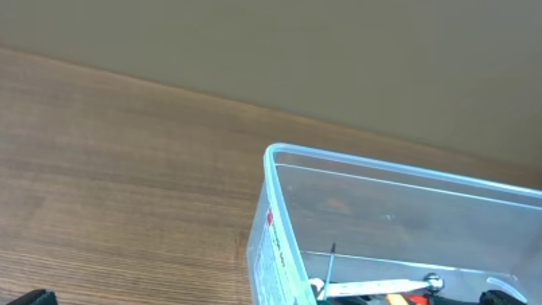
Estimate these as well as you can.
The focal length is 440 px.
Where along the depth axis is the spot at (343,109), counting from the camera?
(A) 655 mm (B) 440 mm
A
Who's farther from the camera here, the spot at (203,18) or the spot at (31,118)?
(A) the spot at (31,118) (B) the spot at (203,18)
B
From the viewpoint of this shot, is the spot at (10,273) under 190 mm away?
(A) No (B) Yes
A
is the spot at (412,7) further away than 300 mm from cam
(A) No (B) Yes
B
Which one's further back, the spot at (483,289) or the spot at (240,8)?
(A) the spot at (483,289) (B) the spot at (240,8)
B
